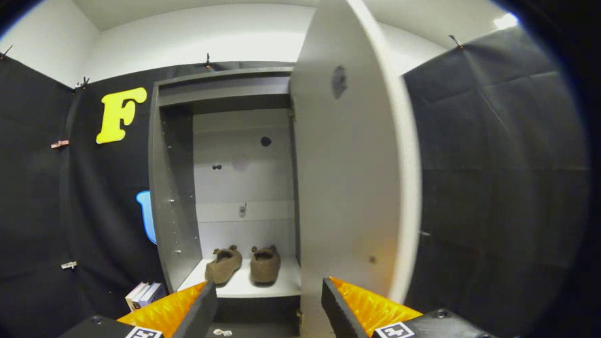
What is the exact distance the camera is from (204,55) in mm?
1006

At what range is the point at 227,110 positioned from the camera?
29.17 inches

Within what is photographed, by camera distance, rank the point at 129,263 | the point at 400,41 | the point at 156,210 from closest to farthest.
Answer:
the point at 156,210 → the point at 129,263 → the point at 400,41

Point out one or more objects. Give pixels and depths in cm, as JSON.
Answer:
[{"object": "grey shoe cabinet", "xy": [173, 207], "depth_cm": 53.7}]

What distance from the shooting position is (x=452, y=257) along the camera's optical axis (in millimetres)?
860

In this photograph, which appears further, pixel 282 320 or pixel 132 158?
pixel 132 158

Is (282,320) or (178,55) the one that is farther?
(178,55)

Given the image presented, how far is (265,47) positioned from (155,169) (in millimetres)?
1017

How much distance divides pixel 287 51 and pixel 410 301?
1.873 metres

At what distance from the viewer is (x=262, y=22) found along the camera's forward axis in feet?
3.628

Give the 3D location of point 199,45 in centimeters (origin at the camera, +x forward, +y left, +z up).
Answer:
(101.1, 54.6, 85.3)

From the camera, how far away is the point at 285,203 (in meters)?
0.746

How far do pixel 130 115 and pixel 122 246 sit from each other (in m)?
0.774

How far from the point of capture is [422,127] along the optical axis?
1175 mm

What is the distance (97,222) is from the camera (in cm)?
73.8

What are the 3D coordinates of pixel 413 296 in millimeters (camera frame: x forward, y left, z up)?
(1040, -754, -877)

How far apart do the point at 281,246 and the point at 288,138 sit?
43.4 centimetres

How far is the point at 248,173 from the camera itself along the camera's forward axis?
0.740 meters
